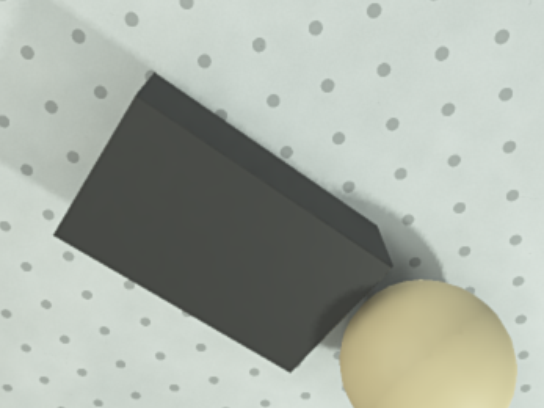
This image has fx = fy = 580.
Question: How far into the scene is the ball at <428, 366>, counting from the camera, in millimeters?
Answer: Looks like 221 mm.

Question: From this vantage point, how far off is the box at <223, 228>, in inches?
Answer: Somewhere near 8.9 in.

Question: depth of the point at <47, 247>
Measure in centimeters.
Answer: Somewhere near 27.3 cm.

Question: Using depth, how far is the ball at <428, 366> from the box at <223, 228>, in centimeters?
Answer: It's about 9.5 cm.

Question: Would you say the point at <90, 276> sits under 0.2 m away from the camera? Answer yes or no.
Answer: No.

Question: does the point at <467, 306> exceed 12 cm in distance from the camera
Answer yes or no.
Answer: Yes.

